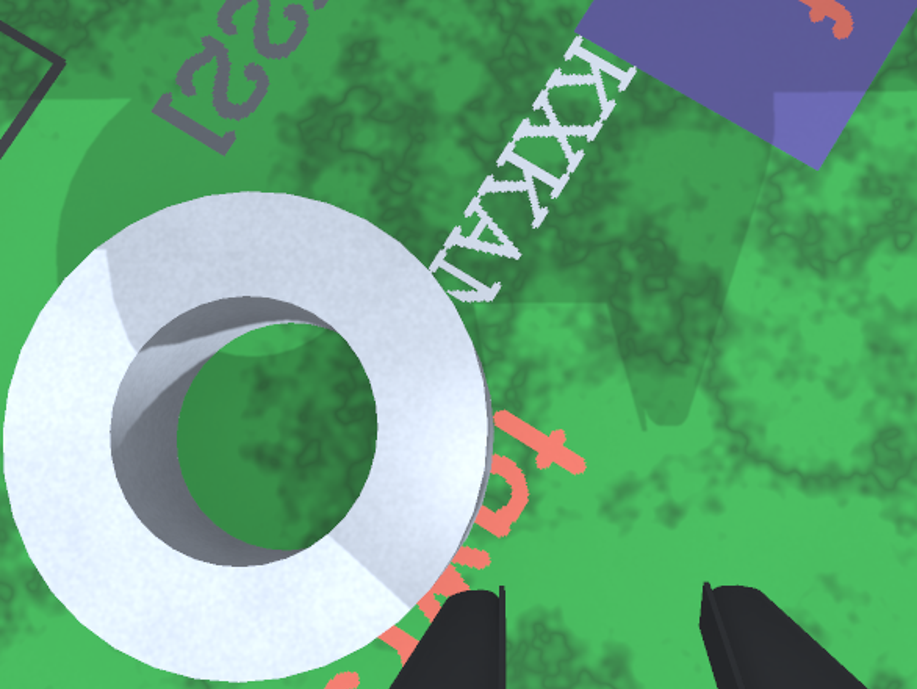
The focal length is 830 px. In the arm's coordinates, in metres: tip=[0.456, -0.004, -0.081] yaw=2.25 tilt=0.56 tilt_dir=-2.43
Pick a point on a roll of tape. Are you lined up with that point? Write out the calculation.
Roll of tape: pixel (132, 392)
Going straight down, the gripper lands at: (590, 583)
Gap right in the image ≈ -0.057 m
Gap up in the image ≈ 0.025 m
Image right, in the arm's axes = (cos(yaw), sin(yaw)) = (cos(2.25), sin(2.25)) = (-0.628, 0.778)
Image up, in the arm's axes = (-sin(yaw), cos(yaw)) = (-0.778, -0.628)
Move = gap right * image right + gap up * image up = -0.057 * (-0.628, 0.778) + 0.025 * (-0.778, -0.628) = (0.016, -0.060) m
Target = tip + move = (0.456, -0.004) + (0.016, -0.060) = (0.472, -0.064) m
Distance to move = sqrt(0.016^2 + (-0.060)^2) = 0.062 m
Lined up (within 0.02 m)? 0.062 >= 0.02, so no
